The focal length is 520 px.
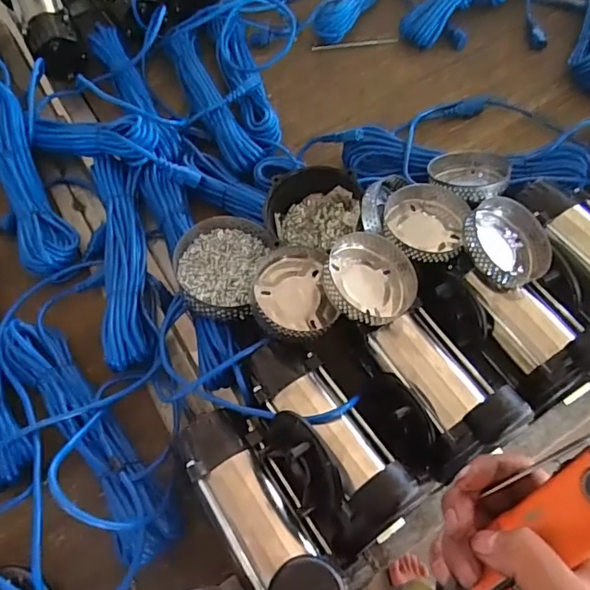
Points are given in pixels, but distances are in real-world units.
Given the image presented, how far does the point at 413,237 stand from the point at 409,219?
0.025 metres

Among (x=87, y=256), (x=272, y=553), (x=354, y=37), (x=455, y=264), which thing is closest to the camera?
(x=272, y=553)

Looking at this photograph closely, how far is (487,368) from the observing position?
2.169 feet

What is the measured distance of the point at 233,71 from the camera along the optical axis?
874 millimetres

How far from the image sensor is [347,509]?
1.635ft

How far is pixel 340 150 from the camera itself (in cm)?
82.0

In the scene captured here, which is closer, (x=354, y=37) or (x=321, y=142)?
(x=321, y=142)

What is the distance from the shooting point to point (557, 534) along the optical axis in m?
0.257

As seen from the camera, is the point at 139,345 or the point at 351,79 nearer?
the point at 139,345

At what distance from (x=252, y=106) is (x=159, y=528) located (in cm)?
63.6

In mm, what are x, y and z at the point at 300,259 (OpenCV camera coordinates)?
(7, -43, 631)

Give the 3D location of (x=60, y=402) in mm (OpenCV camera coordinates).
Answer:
(-283, 130, 622)

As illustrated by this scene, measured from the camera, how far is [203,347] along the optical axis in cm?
64.5

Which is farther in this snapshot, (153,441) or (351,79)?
(351,79)

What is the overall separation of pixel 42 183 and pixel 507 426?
740mm

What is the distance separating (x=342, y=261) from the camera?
59.9 cm

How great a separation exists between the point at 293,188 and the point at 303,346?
0.237m

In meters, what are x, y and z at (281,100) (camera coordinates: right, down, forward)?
(-0.023, -0.335, 0.888)

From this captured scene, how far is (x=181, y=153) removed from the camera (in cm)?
78.4

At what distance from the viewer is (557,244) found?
2.140ft

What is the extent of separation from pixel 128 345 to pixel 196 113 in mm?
417

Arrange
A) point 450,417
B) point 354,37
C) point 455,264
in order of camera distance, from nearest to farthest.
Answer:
point 450,417 → point 455,264 → point 354,37

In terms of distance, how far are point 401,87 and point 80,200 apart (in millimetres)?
569
